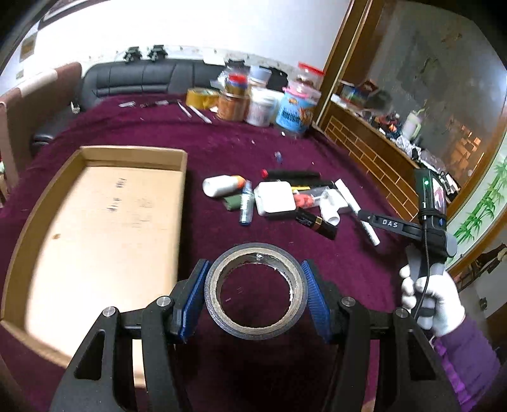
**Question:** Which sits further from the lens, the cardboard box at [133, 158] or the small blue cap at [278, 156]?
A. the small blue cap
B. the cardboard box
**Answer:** A.

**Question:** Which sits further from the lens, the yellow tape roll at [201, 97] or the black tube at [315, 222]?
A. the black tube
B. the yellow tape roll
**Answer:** B.

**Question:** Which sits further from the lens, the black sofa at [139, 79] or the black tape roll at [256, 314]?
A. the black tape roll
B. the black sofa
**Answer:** B.

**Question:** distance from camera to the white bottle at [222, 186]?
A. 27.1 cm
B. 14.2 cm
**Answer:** A.

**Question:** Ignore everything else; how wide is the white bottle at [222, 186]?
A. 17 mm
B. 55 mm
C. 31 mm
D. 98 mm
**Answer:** C.

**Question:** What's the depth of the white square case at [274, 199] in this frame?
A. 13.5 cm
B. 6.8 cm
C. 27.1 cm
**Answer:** C.

